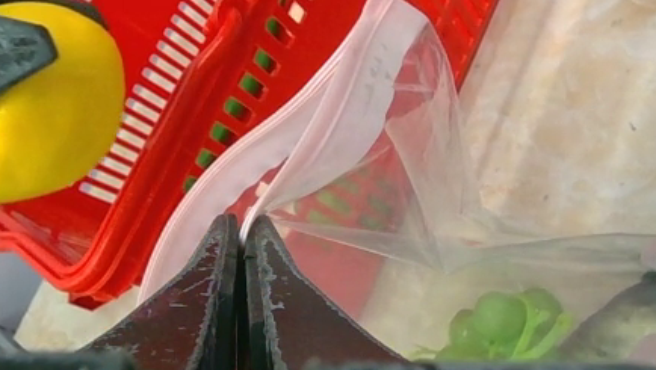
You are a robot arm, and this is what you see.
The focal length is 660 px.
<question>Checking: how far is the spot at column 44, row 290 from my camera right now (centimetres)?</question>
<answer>roughly 75.2 centimetres</answer>
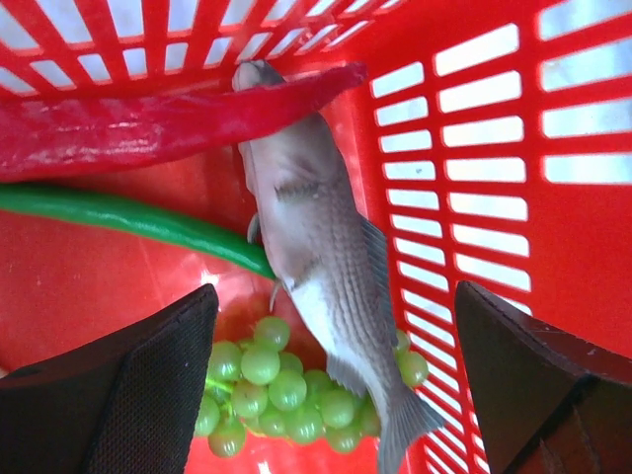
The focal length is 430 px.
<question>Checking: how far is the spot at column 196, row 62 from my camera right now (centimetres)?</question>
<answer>roughly 16.5 centimetres</answer>
